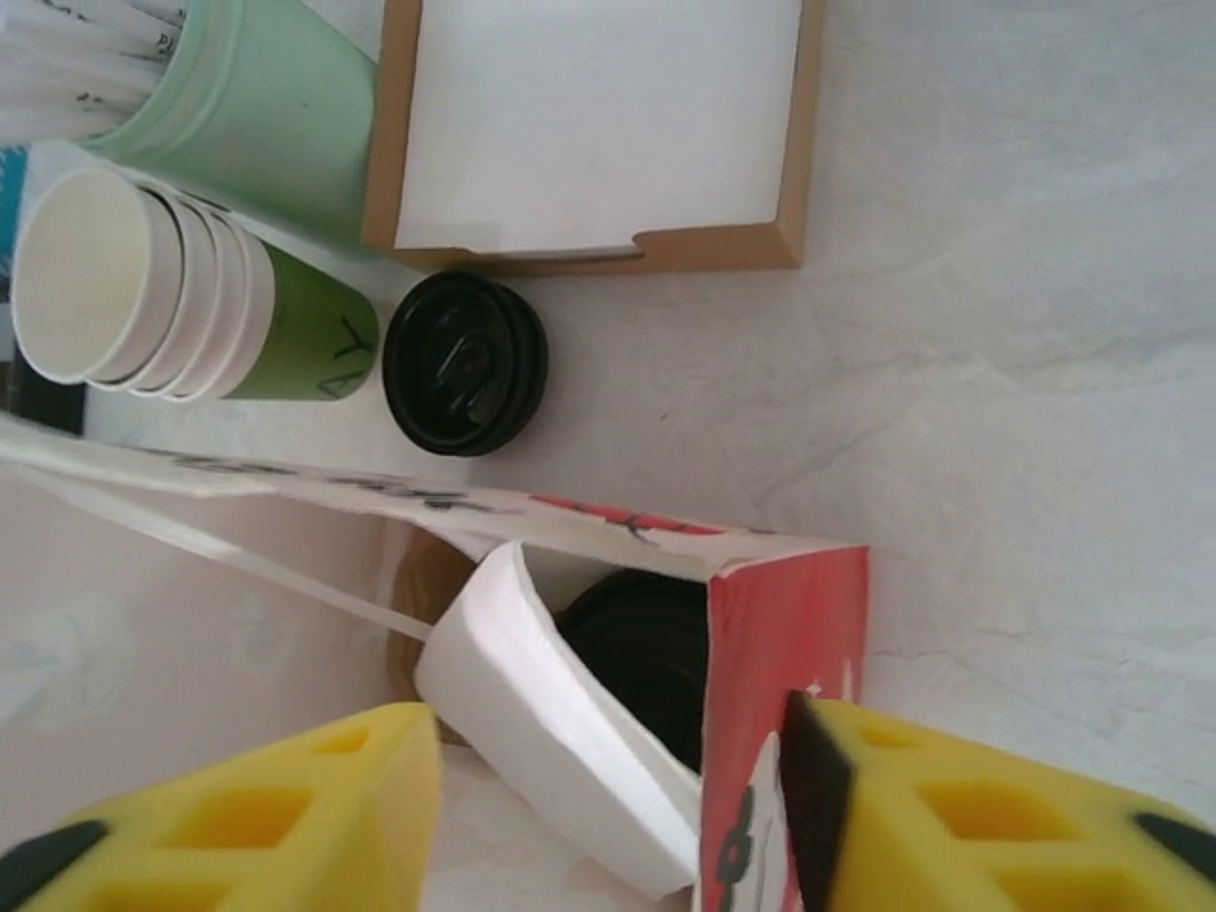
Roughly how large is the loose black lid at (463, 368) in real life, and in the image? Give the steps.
True size ≈ 8.8 cm
Edge pixels: (448, 455), (480, 277)
Size in the image = √((480 - 448)² + (455 - 277)²) = 181 px
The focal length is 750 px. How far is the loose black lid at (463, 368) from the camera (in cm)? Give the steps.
Distance = focal length · true size / size in the image = 750 · 8.8 / 181 = 36.5 cm
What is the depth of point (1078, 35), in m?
0.295
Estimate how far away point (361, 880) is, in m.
0.068
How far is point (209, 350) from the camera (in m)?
0.316
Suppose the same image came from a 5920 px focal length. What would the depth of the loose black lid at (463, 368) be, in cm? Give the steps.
Distance = focal length · true size / size in the image = 5920 · 8.8 / 181 = 287.8 cm
